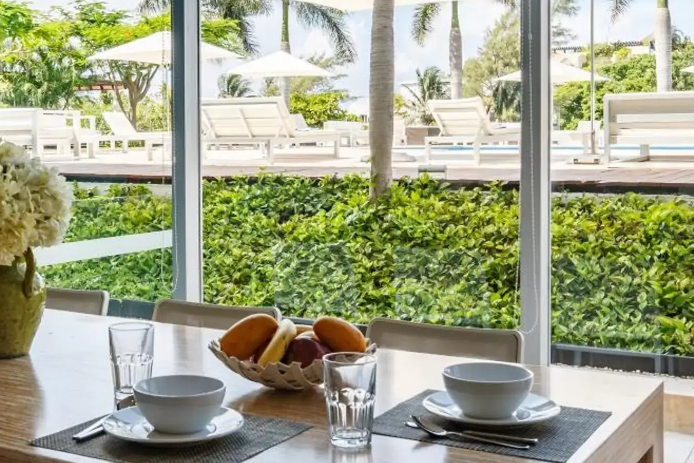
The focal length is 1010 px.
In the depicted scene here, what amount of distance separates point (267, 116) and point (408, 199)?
0.64 metres

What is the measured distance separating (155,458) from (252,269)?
2.22 meters

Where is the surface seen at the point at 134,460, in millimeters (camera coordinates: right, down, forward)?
(-326, 348, 1545)

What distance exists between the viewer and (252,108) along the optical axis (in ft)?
12.2

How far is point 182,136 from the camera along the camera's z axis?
12.6 feet

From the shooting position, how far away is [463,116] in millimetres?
3303

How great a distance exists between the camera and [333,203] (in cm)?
356

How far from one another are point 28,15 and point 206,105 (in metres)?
1.05

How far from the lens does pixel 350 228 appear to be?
355 centimetres

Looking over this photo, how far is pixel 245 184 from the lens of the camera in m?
3.76

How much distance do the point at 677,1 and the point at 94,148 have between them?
7.57 feet

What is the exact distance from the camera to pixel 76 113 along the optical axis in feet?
13.5

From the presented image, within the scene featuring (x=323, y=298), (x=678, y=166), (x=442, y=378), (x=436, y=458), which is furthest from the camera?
(x=323, y=298)

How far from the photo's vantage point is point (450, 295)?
134 inches

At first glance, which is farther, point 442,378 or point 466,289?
point 466,289

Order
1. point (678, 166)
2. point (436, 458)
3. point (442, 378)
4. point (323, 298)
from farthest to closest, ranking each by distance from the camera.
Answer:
point (323, 298), point (678, 166), point (442, 378), point (436, 458)

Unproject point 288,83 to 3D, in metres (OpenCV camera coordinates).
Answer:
(-0.21, -0.53, 3.60)

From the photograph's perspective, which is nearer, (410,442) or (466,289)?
(410,442)

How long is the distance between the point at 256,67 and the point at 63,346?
1.60 m

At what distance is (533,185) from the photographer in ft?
10.5

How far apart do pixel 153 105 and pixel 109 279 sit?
2.44 feet

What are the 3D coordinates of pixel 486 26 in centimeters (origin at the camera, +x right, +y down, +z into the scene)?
(44, -65, 323)

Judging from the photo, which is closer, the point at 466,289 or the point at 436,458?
the point at 436,458
